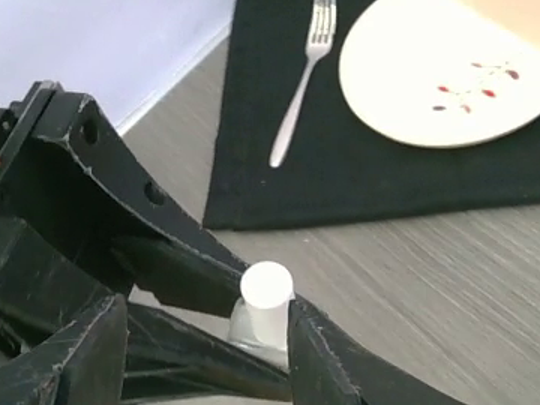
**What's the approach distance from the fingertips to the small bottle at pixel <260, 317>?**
1.5 cm

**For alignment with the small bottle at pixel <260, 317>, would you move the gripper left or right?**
right

